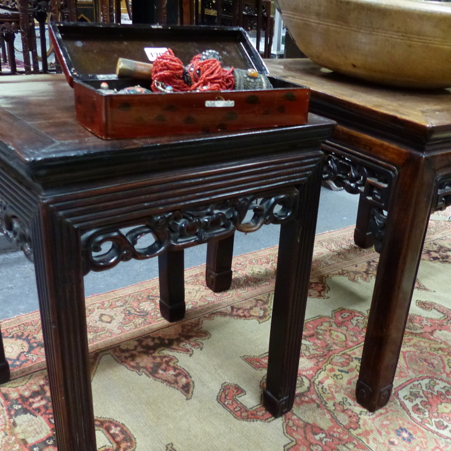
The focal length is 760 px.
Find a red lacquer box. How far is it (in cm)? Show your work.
Position in the image: (167, 109)
Opposite edges: (61, 65), (307, 104)
Size in pixels = √((307 − 61)² + (104 − 65)²) = 249 px
Actual size ≈ 34.9 cm
Distance from the camera = focal length × actual size / size in pixels = 760 × 34.9 / 249 = 106.5 cm
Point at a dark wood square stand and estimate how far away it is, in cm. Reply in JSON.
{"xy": [435, 177], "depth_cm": 122.8}
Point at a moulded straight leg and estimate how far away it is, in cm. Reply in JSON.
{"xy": [67, 361], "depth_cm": 103.7}
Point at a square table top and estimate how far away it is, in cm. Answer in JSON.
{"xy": [428, 106], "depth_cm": 127.8}
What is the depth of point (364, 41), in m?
1.307
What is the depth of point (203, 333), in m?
1.638
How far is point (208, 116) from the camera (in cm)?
101.9
